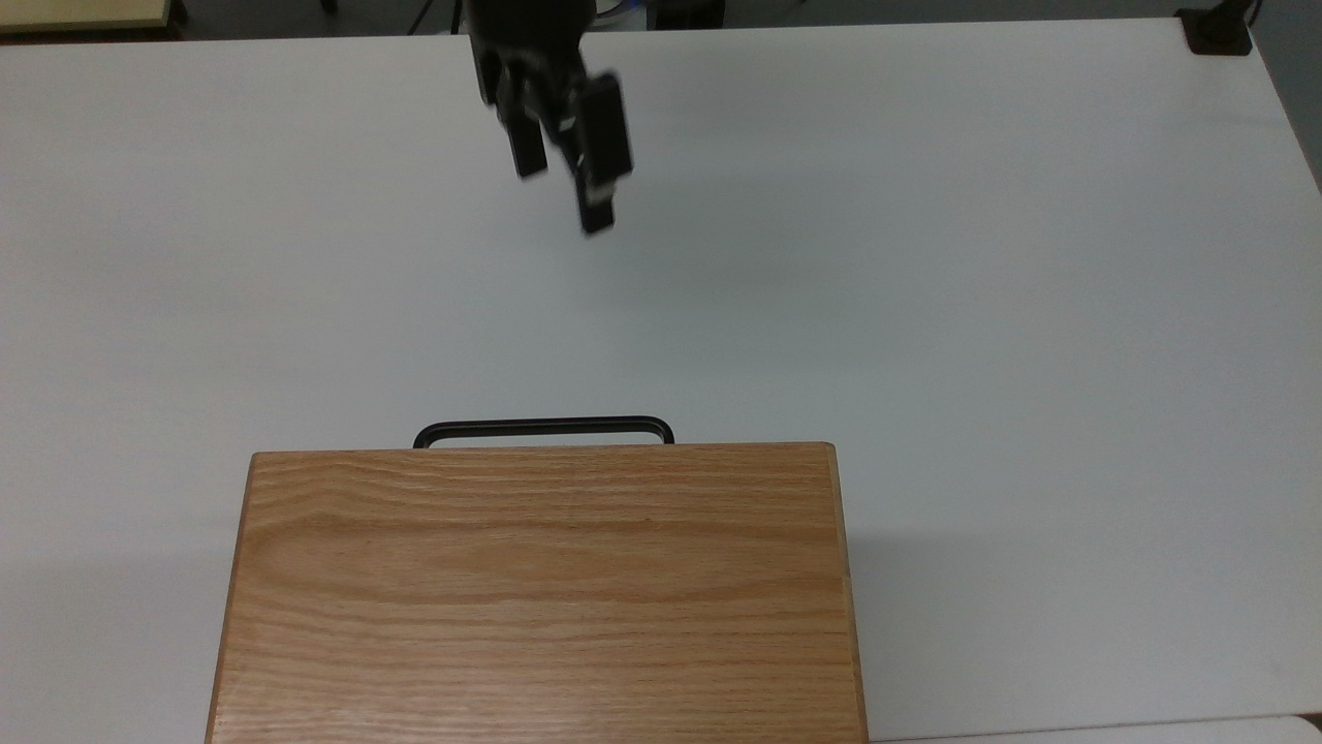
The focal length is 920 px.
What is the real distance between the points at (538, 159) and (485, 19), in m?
0.144
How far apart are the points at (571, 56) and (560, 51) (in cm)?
0.8
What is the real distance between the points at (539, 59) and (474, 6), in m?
0.044
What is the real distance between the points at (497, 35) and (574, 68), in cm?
4.6
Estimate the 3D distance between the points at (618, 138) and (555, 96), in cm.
4.4
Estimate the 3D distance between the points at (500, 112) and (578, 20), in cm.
11.7
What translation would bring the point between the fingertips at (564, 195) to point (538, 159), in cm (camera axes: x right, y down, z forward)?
-2.0, -3.0, 2.5
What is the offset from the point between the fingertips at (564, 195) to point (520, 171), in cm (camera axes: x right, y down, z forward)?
-3.3, -2.1, 2.1
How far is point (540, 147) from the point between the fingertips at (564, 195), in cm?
4.6
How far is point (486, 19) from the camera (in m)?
0.498
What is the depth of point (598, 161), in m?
0.521
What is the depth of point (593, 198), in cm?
55.4
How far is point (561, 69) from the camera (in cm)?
51.7
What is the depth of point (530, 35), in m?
0.499
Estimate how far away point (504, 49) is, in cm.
50.6
